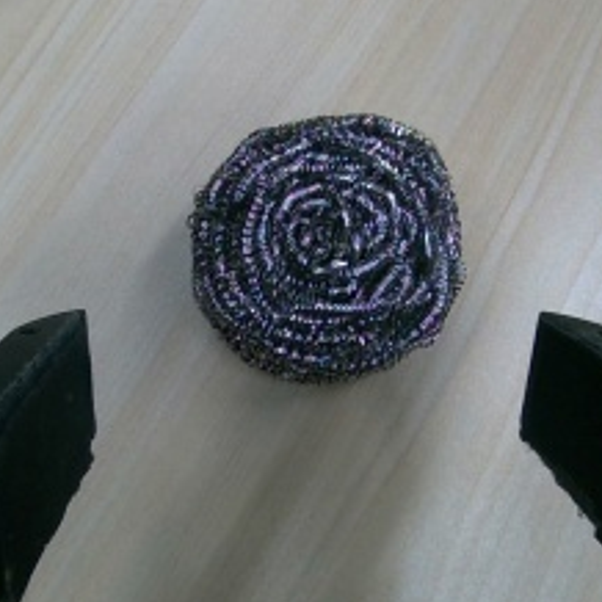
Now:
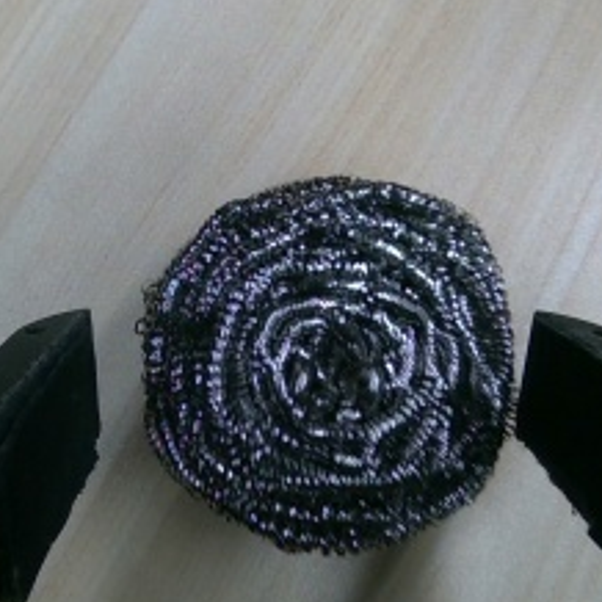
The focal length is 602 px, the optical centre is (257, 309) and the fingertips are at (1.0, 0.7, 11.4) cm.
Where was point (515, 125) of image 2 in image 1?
[476, 105]
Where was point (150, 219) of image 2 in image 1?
[194, 168]
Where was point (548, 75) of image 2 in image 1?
[502, 69]
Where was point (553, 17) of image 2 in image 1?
[507, 28]
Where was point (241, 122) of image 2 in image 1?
[266, 99]
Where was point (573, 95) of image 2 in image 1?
[521, 84]
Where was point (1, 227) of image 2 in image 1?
[80, 173]
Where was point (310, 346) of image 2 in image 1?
[313, 217]
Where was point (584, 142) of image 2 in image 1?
[530, 118]
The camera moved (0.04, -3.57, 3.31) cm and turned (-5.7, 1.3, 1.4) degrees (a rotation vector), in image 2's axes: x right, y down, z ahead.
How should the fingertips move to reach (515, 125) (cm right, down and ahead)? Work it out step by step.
Match in image 1: (476, 105)
Lens distortion: small
With the camera's turn undone = (476, 105) rotated by (5.7, -1.3, -1.4) degrees = (463, 32)
Shift in y = 32 − 125 = -93 px
Pixels from centre = 32 − 309 = -277 px
Depth = (focal length × move down − pixels from centre × move ahead) ÷ shift = (602 × (-3.57) − (-277) × 3.31) ÷ (-93) = (-2149.14 − (-916.87)) ÷ (-93) = -1232.27 ÷ (-93) = 13.3 cm
Right of the camera = (x − centre x) × depth ÷ focal length = (515 − 257) × 13.3 ÷ 602 = 5.7 cm
Down from the camera = (y − centre y) × depth ÷ focal length = (125 − 309) × 13.3 ÷ 602 = -4.1 cm
From the fingertips = (right, down, depth) − fingertips = (5.7, -4.1, 13.3) − (1.0, 0.7, 11.4) = (4.7, -4.8, 1.9) cm
Between the fingers? no
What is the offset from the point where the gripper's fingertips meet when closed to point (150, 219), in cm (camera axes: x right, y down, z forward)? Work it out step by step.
Match in image 1: (194, 168)
Lens distortion: small
With the camera's turn undone = (194, 168) rotated by (5.7, -1.3, -1.4) degrees = (174, 104)
Shift in y = 104 − 219 = -115 px
Pixels from centre = 104 − 309 = -205 px
Depth = (focal length × move down − pixels from centre × move ahead) ÷ shift = (602 × (-3.57) − (-205) × 3.31) ÷ (-115) = (-2149.14 − (-678.55)) ÷ (-115) = -1470.59 ÷ (-115) = 12.8 cm
Right of the camera = (x − centre x) × depth ÷ focal length = (150 − 257) × 12.8 ÷ 602 = -2.3 cm
Down from the camera = (y − centre y) × depth ÷ focal length = (219 − 309) × 12.8 ÷ 602 = -1.9 cm
From the fingertips = (right, down, depth) − fingertips = (-2.3, -1.9, 12.8) − (1.0, 0.7, 11.4) = (-3.3, -2.6, 1.4) cm
Between the fingers? no
